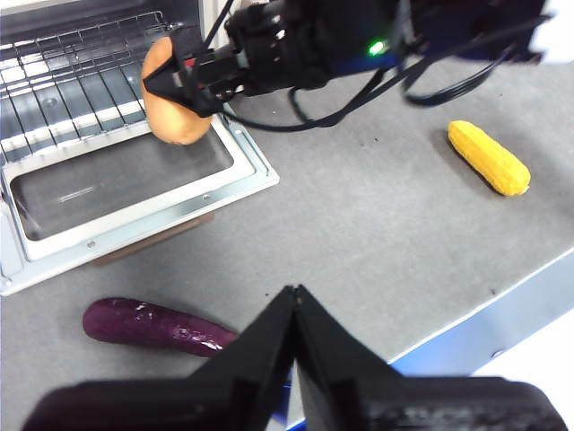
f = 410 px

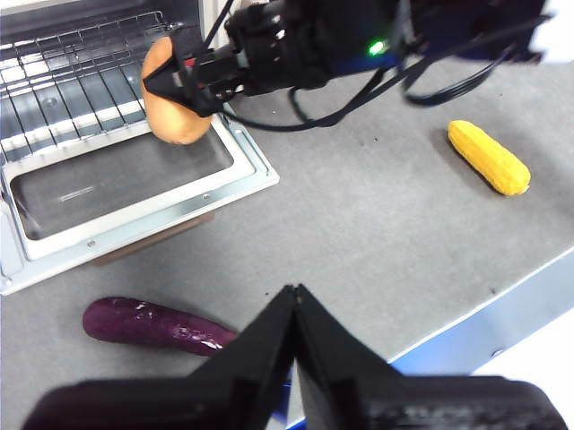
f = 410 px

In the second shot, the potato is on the left.
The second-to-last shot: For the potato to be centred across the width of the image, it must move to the right.
